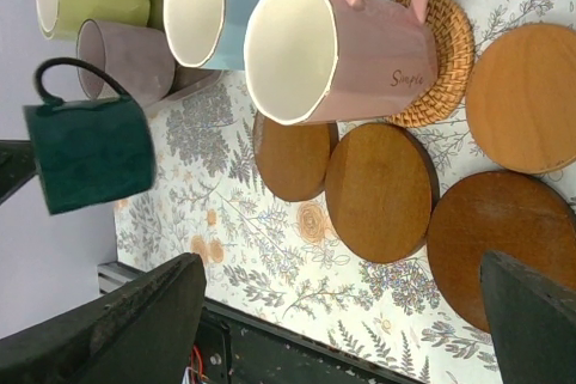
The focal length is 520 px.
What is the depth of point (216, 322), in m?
0.606
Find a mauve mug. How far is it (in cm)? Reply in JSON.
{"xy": [122, 49], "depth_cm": 56.2}
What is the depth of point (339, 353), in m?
0.482
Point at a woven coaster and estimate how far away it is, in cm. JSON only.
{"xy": [433, 107], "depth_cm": 36.3}
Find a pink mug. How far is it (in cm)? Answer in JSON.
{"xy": [341, 56], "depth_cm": 26.9}
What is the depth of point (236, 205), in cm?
56.1
